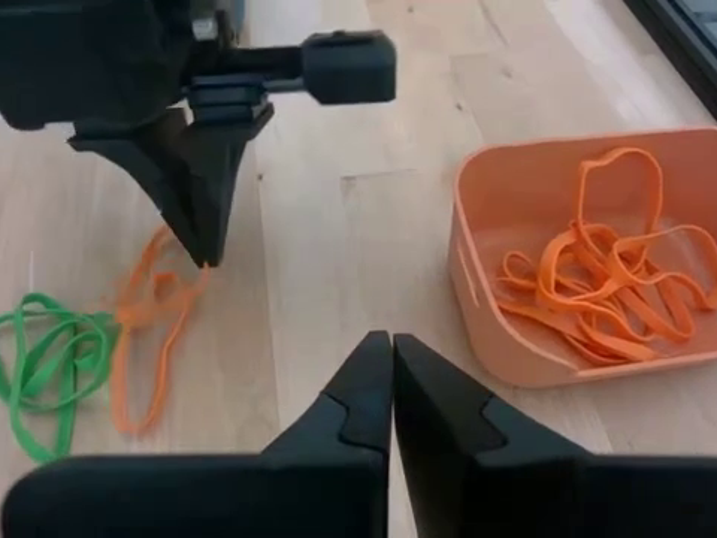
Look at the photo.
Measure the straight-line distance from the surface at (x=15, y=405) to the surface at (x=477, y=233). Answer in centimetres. I'd say 22.6 cm.
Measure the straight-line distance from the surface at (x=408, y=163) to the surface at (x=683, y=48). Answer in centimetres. I'd say 22.4 cm.
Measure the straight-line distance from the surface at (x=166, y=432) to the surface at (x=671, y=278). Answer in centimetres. I'd say 25.3 cm.
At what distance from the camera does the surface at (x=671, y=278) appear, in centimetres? Around 24.7 cm.
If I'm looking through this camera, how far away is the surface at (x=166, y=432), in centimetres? Approximately 20.3 cm.
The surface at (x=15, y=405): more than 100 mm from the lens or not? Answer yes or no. yes
